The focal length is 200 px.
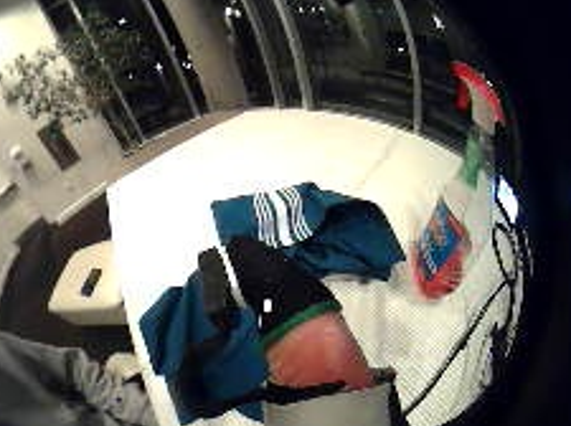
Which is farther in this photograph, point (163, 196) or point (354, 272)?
point (163, 196)

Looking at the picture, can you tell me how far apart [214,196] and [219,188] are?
3.2 cm

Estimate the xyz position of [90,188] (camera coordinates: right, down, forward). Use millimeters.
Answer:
(-2691, -429, 1843)

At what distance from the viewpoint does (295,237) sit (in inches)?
11.00

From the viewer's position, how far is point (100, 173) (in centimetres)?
190.3

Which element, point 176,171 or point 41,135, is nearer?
point 176,171

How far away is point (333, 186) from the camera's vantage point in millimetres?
432

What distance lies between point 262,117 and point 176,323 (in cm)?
93.0

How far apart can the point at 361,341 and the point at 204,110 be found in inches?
141.26

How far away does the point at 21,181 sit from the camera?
3.112ft

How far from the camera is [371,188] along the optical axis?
41.3cm

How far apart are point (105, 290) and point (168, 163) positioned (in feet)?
2.050

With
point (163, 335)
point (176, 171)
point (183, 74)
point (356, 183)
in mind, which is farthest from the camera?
point (183, 74)

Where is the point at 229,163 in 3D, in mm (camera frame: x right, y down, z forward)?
(-161, -154, 582)

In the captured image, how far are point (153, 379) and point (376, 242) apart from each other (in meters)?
0.356

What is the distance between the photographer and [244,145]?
2.213 ft

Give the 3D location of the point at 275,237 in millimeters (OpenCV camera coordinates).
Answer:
(-13, 33, 280)

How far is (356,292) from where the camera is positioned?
0.843 feet

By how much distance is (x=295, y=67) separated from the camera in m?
1.926

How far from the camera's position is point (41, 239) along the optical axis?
1.136 meters

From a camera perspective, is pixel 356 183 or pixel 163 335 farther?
pixel 356 183

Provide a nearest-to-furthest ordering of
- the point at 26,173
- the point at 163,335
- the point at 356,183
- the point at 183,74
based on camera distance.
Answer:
1. the point at 163,335
2. the point at 356,183
3. the point at 26,173
4. the point at 183,74

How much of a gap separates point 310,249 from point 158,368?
0.810 feet
